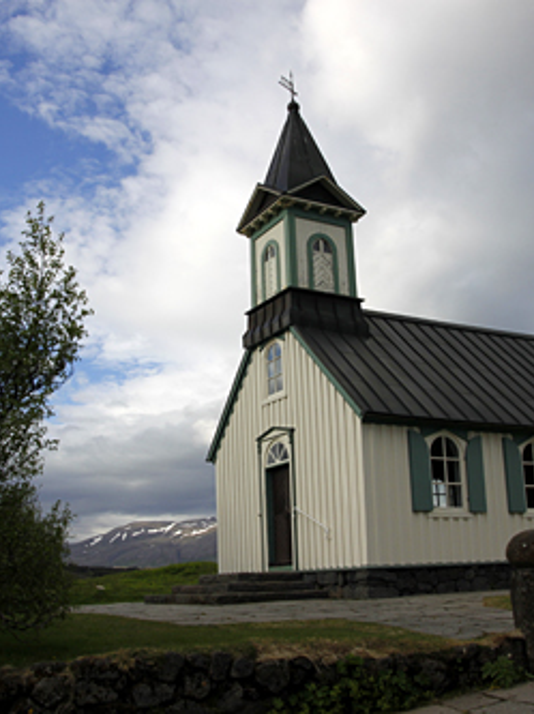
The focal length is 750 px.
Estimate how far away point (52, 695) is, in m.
5.805
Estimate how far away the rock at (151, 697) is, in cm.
602.3
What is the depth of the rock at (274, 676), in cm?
632.0
